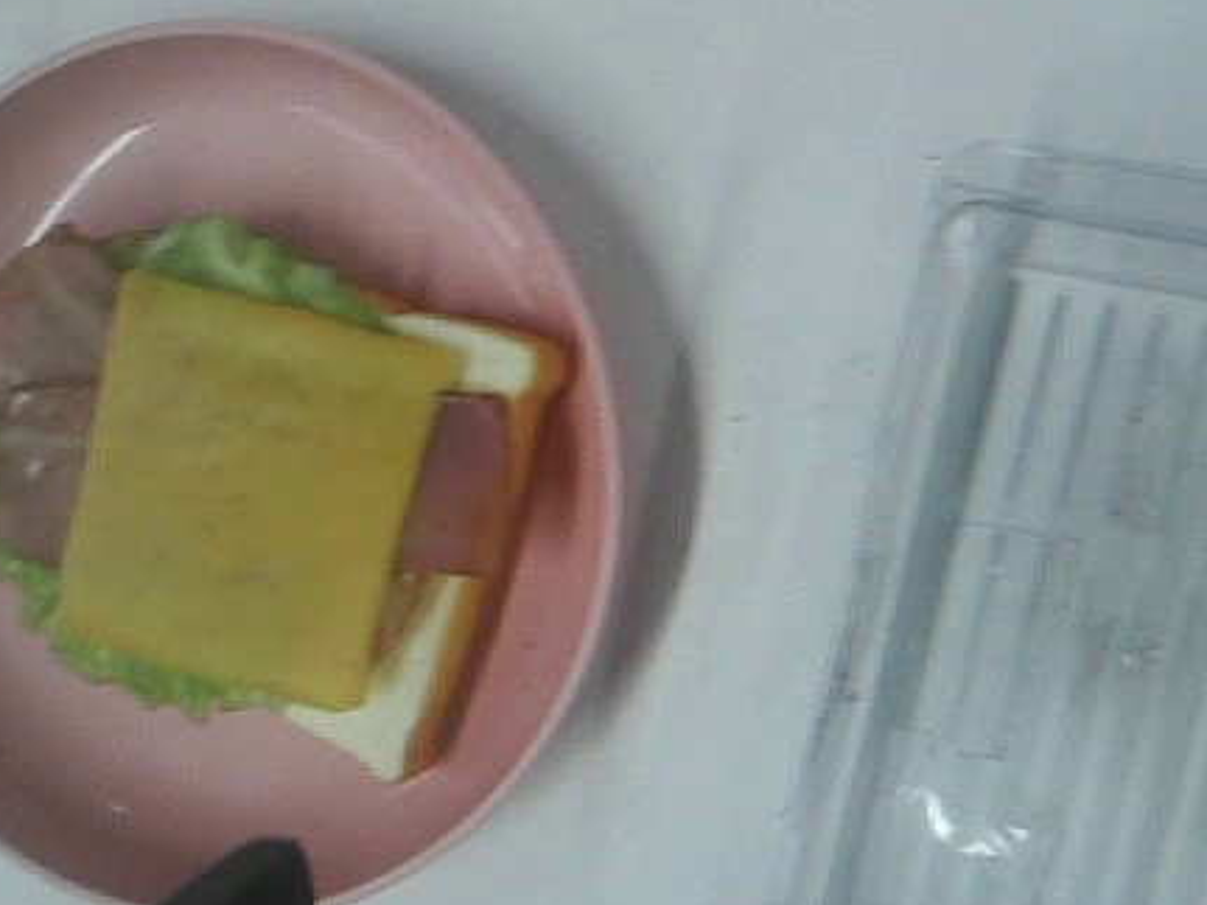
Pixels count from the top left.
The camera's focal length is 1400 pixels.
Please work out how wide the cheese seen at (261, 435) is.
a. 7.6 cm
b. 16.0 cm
a
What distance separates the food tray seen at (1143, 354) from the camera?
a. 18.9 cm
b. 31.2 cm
b
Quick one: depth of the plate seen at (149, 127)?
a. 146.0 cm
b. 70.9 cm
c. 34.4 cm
c
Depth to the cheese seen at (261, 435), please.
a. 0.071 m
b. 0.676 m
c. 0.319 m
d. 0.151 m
c
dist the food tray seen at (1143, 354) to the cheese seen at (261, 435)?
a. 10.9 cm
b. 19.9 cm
b
